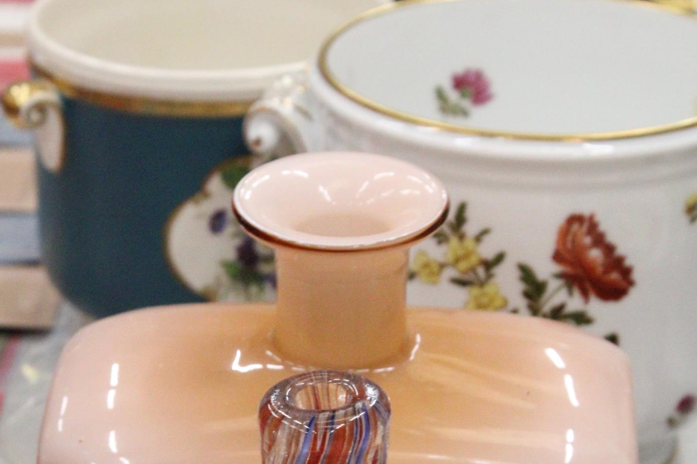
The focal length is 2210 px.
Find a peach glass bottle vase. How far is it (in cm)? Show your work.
Position in the image: (440, 392)
Edge pixels: (54, 378), (636, 456)
Apparent size = sqrt((636 - 54)^2 + (456 - 378)^2) = 587 px
Real size: about 18.9 cm
Depth = focal length * real size / apparent size = 2210 * 18.9 / 587 = 71.2 cm
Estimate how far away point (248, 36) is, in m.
0.983
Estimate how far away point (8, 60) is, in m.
1.199
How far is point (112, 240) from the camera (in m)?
0.884
